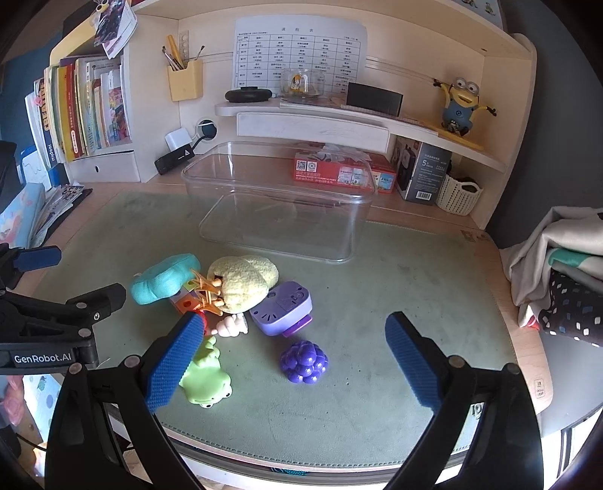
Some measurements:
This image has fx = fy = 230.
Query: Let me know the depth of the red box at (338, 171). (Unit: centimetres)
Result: Depth: 43.4 cm.
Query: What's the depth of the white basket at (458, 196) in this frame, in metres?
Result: Approximately 0.386 m.
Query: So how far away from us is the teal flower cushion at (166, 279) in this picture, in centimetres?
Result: Roughly 18.0 cm from the viewpoint.
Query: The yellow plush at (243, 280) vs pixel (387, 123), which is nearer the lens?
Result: The yellow plush at (243, 280), by the look of it.
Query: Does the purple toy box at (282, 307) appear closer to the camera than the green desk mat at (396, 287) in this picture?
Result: yes
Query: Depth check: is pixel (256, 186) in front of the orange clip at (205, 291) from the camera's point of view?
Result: no
